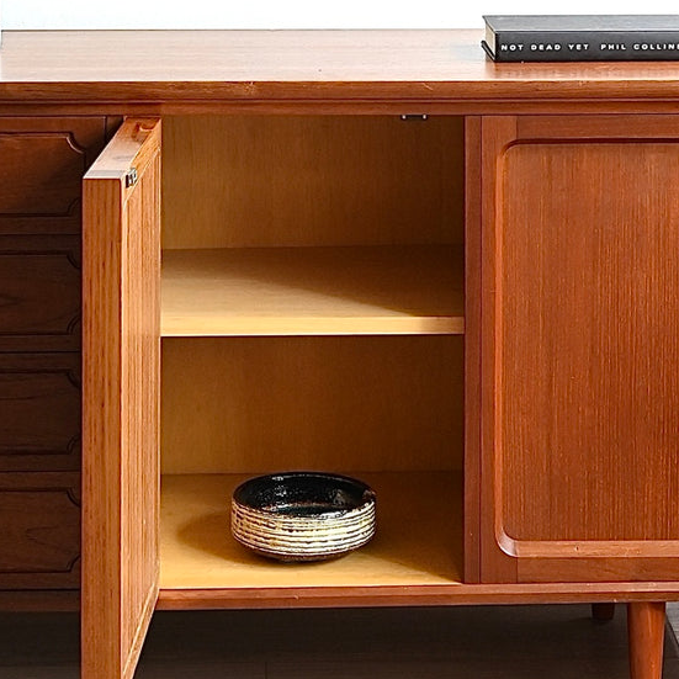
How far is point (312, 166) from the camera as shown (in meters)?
2.21

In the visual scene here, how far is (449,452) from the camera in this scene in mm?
2290

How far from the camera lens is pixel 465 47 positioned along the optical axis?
207cm

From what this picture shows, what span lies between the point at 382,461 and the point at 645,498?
48 cm

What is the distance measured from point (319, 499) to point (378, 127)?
49 cm

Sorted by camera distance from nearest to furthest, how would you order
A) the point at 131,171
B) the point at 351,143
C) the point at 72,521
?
the point at 131,171, the point at 72,521, the point at 351,143

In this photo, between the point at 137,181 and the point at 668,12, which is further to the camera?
the point at 668,12

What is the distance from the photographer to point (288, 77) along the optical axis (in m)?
1.82

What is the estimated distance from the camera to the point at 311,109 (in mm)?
1822

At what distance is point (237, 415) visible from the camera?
2.27 m

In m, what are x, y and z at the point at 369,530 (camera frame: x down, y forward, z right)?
(0.22, 2.00, 0.03)

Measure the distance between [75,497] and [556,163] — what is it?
630mm

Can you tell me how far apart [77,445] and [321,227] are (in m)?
0.54

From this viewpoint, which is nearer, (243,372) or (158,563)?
(158,563)

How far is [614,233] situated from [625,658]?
2.09 ft

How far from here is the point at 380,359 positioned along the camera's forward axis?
2.27 metres

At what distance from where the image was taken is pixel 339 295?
78.0 inches

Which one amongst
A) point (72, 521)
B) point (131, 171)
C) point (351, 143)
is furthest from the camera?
point (351, 143)

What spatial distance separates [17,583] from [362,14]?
2.93ft

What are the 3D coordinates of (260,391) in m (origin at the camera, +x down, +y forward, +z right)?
(0.07, 2.26, -0.10)

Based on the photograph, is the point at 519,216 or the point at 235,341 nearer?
the point at 519,216

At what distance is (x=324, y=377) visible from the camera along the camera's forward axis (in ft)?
7.44

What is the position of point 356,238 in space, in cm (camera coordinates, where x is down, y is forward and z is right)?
(-13, 224, 2)
